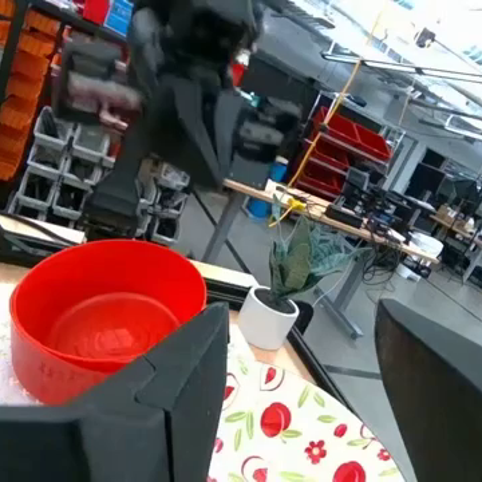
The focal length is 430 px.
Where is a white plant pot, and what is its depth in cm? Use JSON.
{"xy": [264, 323], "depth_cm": 73.0}
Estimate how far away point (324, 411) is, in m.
0.25
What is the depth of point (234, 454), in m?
0.25
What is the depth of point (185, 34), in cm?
29.9
